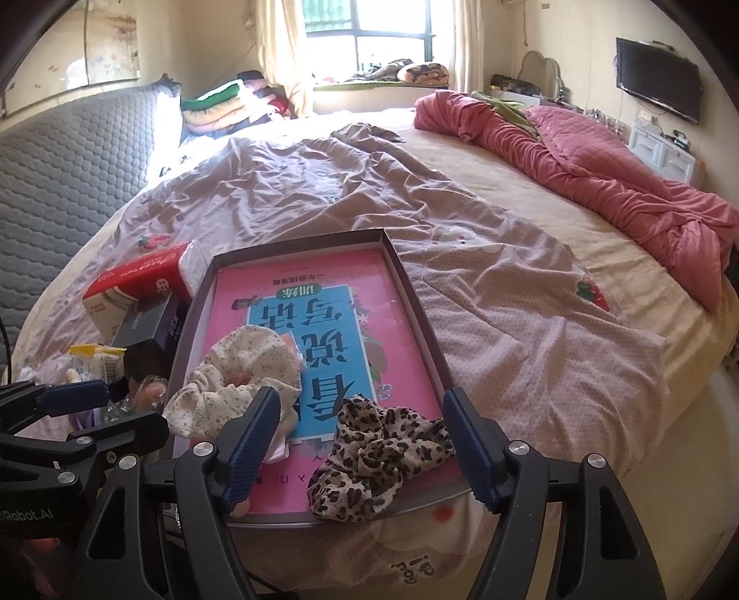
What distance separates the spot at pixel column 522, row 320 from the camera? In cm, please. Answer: 26.5 centimetres
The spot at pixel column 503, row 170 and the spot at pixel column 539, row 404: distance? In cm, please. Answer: 69.4 centimetres
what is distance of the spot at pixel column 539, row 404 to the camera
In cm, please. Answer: 19.9 centimetres
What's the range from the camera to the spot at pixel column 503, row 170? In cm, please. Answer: 64.4 centimetres
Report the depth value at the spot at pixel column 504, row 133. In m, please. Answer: 0.669 metres
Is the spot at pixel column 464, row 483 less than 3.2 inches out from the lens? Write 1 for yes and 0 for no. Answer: 0
